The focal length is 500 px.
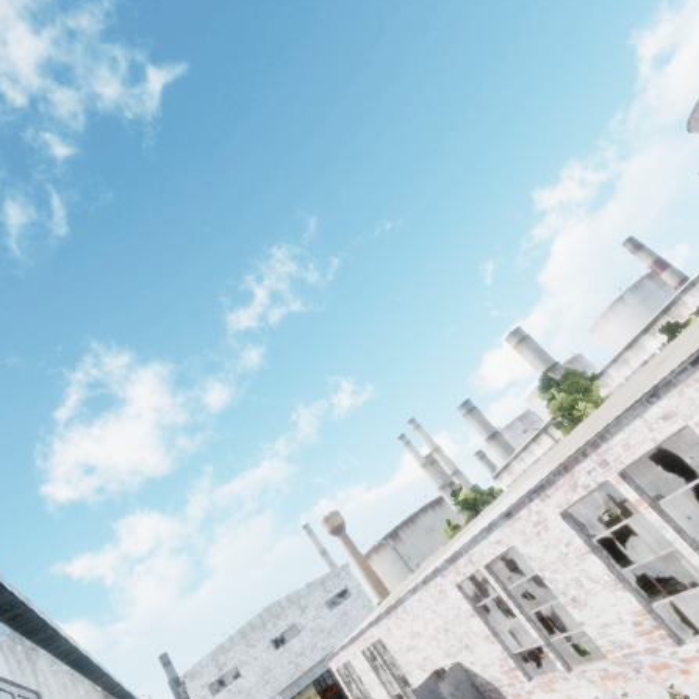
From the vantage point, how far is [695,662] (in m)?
9.16

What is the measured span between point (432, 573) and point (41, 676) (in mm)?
11333

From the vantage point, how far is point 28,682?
6.80m

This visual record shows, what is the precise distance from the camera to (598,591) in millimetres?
10497

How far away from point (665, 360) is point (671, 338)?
15151 millimetres

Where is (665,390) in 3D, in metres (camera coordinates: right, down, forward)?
(5.06, 0.71, 8.13)

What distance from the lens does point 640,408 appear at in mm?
8552

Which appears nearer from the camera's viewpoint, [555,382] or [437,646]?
[437,646]

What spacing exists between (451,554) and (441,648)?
5.26 m

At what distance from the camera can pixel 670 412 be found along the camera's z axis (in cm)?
817

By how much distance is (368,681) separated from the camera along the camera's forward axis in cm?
2420

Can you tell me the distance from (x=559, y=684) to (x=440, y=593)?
4.18m

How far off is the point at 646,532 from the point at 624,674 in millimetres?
10419

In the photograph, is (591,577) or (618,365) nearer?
(591,577)

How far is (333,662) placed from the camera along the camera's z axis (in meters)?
27.8

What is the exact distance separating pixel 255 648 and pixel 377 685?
25.9 metres

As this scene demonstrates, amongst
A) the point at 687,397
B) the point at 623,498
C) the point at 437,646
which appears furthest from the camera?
the point at 437,646

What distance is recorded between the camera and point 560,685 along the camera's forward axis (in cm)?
1245

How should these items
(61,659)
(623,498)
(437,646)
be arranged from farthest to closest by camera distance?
(437,646)
(623,498)
(61,659)

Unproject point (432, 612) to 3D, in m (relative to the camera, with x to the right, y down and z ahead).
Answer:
(2.85, 9.13, 16.53)

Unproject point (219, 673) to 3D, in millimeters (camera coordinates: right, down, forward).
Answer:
(-11718, 29348, 42244)

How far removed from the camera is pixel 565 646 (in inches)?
535

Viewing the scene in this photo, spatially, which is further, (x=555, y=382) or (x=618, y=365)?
(x=618, y=365)
